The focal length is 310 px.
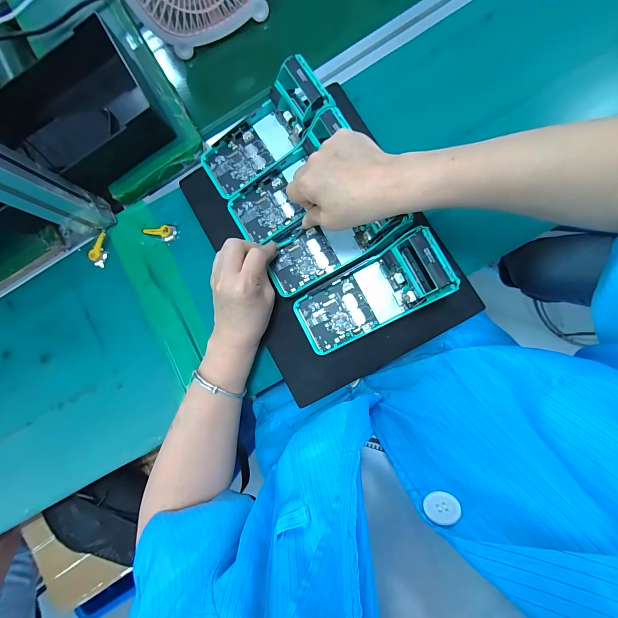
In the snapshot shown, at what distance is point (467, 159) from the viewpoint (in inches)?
9.87

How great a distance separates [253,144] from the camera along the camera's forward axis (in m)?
0.405

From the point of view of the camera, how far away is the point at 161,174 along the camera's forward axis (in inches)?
16.97

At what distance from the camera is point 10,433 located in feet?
1.454

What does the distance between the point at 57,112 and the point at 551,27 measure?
67.4 centimetres

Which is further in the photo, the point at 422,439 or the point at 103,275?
the point at 103,275

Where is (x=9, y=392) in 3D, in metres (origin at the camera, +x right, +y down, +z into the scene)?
(-0.431, 0.120, 0.443)

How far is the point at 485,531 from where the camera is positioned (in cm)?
16.5

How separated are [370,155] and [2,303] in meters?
0.550

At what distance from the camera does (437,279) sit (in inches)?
12.39

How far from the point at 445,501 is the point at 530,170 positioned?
0.809ft

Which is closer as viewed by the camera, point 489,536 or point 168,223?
point 489,536

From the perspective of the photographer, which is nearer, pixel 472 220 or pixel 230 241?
pixel 230 241

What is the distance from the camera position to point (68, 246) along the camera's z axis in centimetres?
43.8

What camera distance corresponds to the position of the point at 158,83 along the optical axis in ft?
1.417

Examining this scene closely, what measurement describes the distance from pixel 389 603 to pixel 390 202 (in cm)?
28.0

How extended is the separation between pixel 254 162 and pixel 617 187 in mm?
357

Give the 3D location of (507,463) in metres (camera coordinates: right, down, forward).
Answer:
(0.122, 0.095, 0.189)

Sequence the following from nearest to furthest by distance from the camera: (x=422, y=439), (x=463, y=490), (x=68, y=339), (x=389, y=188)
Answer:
(x=463, y=490) < (x=422, y=439) < (x=389, y=188) < (x=68, y=339)

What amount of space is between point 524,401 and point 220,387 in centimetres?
28.1

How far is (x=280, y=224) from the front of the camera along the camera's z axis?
15.41 inches

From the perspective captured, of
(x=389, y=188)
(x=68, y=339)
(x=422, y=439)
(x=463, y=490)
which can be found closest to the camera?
(x=463, y=490)

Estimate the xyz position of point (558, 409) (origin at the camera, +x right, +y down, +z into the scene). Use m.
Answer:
(0.145, 0.059, 0.179)
